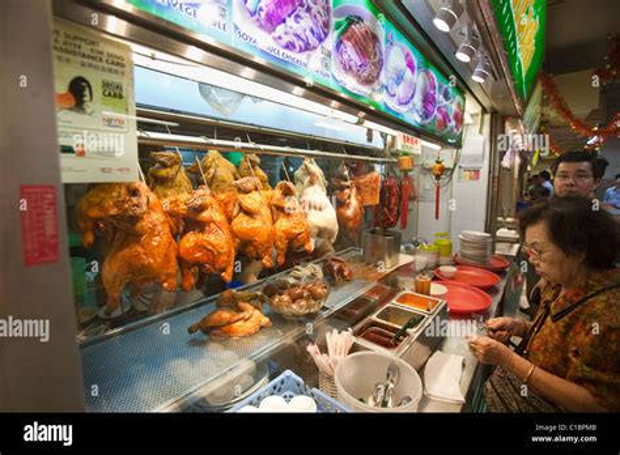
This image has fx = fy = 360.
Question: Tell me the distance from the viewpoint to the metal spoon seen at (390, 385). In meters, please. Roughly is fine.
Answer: Somewhere near 1.02 meters.

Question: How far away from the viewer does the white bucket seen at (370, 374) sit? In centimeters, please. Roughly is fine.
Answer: The depth is 108 centimeters.

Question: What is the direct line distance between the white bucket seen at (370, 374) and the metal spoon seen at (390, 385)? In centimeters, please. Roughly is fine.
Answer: 7 centimeters or so.

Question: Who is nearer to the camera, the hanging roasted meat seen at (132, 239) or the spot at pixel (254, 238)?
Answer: The hanging roasted meat seen at (132, 239), I think.

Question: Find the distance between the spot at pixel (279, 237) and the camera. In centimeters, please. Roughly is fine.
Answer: It's 121 centimeters away.

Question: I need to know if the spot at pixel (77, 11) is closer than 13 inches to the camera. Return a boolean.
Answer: False

